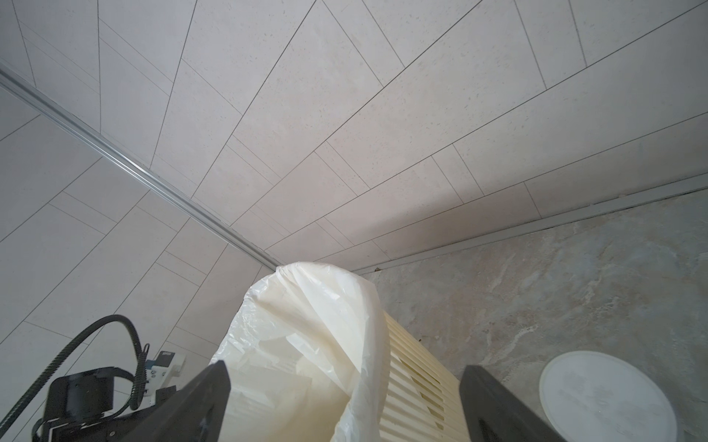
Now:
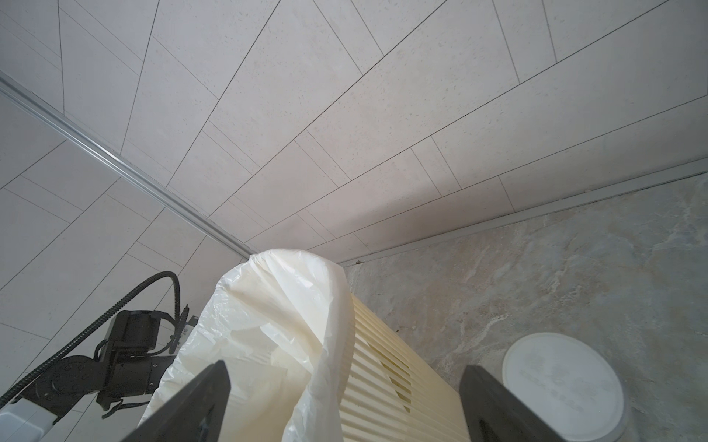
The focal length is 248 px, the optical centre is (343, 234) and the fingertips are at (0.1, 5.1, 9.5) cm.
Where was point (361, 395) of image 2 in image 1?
[397, 413]
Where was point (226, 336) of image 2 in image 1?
[255, 346]
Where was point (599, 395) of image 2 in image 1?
[649, 419]
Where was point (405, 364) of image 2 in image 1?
[437, 380]
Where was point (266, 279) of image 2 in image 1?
[292, 290]
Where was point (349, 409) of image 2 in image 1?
[387, 428]
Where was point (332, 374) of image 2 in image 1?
[372, 394]
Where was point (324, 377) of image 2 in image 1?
[364, 397]
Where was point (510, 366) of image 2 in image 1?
[548, 385]
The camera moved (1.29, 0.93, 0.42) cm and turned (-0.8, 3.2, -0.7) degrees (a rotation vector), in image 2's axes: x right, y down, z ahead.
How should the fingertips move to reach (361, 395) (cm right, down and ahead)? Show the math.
Same point in image 1: (397, 413)
Lens distortion: small
Without the rotation = (397, 413) rotated by (0.8, -3.2, 0.7) degrees = (380, 407)
Parallax in x = 380 - 361 = 19 px
Pixels from centre = 380 - 343 = 37 px
Depth = (focal length * move right - pixels from centre * move ahead) / parallax = (248 * 1.29 - 37 * 0.42) / 19 = (319.92 - 15.54) / 19 = 304.38 / 19 = 16.0 cm
Right of the camera ~ 1.2 cm
Down from the camera ~ 9.7 cm
From the fingertips = (right, down, depth) - fingertips = (1.2, 9.7, 16.0) - (0.1, 5.1, 9.5) = (1.1, 4.6, 6.5) cm
Would closing now pinch that exact spot? no
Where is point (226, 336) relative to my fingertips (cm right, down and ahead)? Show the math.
Same point in image 1: (255, 346)
Lens distortion: small
Without the rotation = (255, 346) rotated by (0.8, -3.2, 0.7) degrees = (238, 343)
Parallax in x = 238 - 226 = 12 px
Pixels from centre = 238 - 343 = -105 px
Depth = (focal length * move right - pixels from centre * move ahead) / parallax = (248 * 1.29 - (-105) * 0.42) / 12 = (319.92 - (-44.1)) / 12 = 364.02 / 12 = 30.3 cm
Right of the camera ~ -14.2 cm
Down from the camera ~ 11.6 cm
From the fingertips = (right, down, depth) - fingertips = (-14.2, 11.6, 30.3) - (0.1, 5.1, 9.5) = (-14.3, 6.5, 20.8) cm
Would closing now pinch that exact spot? no
